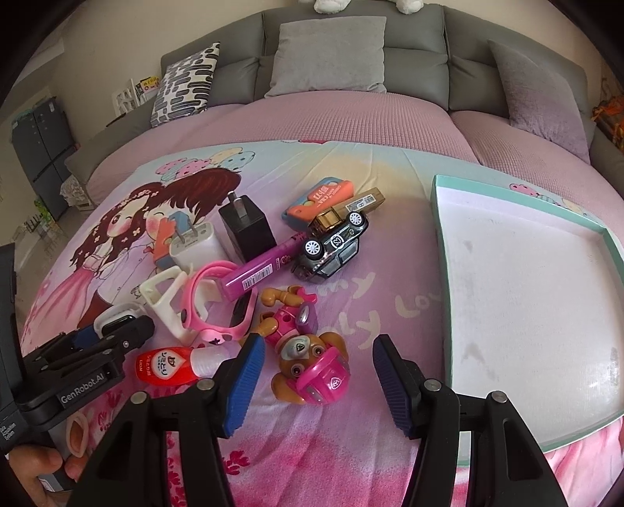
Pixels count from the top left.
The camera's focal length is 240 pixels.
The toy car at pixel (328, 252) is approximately 2.6 cm in width.
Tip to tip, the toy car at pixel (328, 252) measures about 6.8 cm.
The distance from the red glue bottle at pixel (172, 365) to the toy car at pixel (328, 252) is 13.1 cm.
